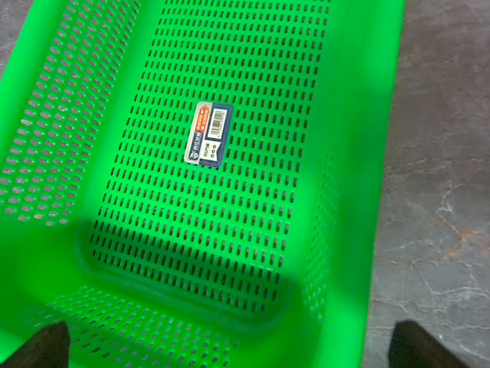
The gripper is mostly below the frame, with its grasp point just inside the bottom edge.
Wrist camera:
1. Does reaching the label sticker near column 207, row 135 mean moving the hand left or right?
left
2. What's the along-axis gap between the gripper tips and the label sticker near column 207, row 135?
22 cm
